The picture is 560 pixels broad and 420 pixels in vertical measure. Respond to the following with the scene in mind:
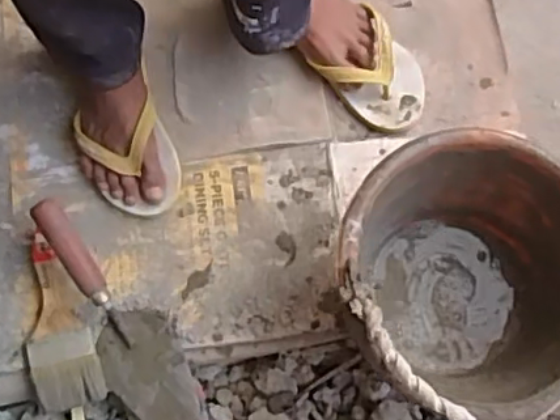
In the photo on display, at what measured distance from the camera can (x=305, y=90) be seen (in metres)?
0.913

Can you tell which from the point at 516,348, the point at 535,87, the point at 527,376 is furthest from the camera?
the point at 535,87

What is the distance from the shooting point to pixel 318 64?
889 mm

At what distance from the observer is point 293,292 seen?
0.845m

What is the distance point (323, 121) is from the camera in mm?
908

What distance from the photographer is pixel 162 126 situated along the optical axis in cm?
88.8

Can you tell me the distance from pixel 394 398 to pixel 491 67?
40.4cm

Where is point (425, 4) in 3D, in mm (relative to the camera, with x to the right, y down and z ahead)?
(178, -252, 952)

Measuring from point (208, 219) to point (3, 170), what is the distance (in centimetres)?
25.6

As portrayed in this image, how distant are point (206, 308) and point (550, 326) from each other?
35.5cm

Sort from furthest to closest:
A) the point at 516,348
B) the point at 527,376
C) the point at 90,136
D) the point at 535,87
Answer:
1. the point at 535,87
2. the point at 90,136
3. the point at 516,348
4. the point at 527,376

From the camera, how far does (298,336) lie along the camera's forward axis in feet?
2.754

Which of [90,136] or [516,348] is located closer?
[516,348]

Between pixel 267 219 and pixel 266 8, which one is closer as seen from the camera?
pixel 266 8

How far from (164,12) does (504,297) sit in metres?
0.534

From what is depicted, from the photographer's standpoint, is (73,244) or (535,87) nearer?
(73,244)

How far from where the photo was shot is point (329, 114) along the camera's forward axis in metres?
0.907

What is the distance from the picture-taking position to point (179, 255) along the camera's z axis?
86.2cm

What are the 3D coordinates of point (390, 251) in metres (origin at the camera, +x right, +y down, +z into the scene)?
(0.120, 0.046, 0.837)

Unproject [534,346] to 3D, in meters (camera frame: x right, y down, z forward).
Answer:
(0.243, 0.130, 0.743)

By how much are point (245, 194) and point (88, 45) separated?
245 mm

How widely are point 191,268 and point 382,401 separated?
253 millimetres

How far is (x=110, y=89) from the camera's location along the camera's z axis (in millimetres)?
828
